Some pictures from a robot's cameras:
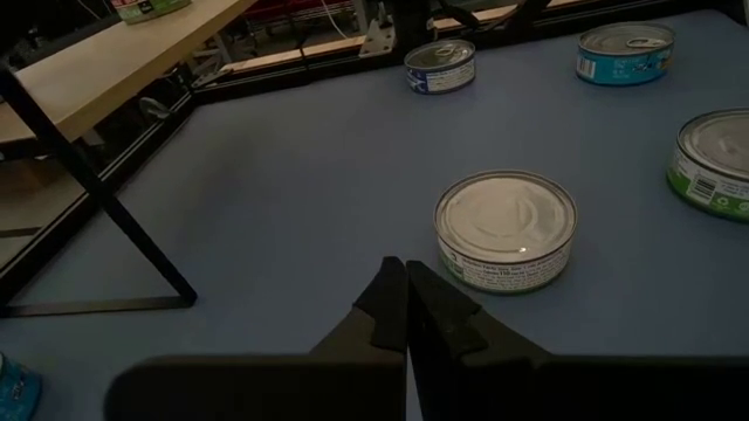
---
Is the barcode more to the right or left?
right
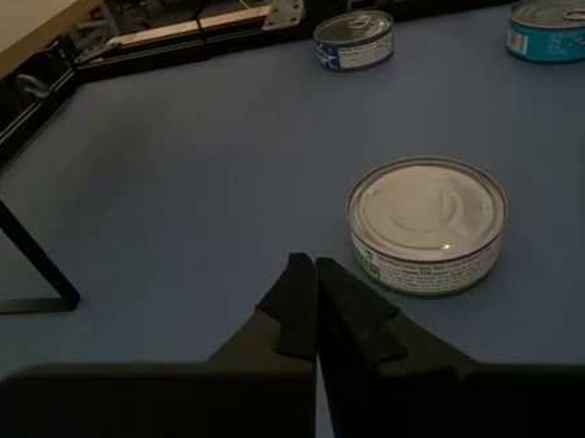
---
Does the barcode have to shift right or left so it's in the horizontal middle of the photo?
left
